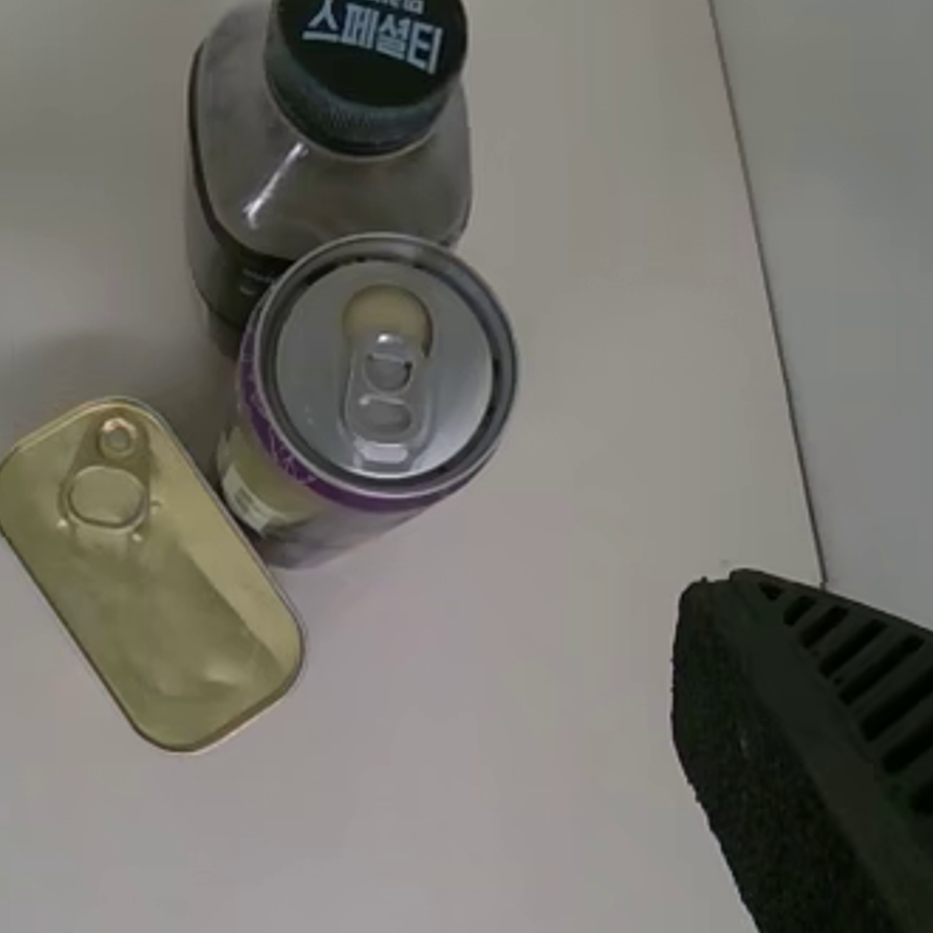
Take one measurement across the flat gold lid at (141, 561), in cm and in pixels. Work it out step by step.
Real size ≈ 10.0 cm
Edges: (48, 424), (248, 719)
Size in pixels = √((248 - 48)² + (719 - 424)²) = 356 px
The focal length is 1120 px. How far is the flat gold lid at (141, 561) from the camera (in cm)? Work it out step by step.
Depth = focal length × real size / size in pixels = 1120 × 10.0 / 356 = 31.5 cm
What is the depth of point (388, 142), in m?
0.23
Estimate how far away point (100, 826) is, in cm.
34.5
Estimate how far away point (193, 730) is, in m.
0.31
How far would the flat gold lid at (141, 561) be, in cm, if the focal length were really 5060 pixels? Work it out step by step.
Depth = focal length × real size / size in pixels = 5060 × 10.0 / 356 = 142.1 cm
